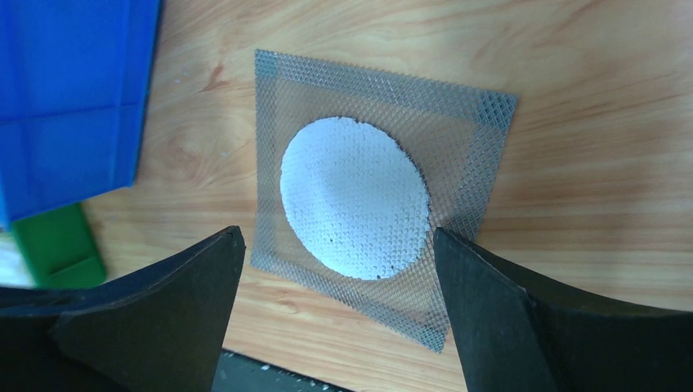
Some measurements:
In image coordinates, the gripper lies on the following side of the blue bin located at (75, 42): right.
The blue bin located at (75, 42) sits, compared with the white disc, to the left in the photo.
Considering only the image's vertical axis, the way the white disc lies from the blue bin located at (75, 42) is down.
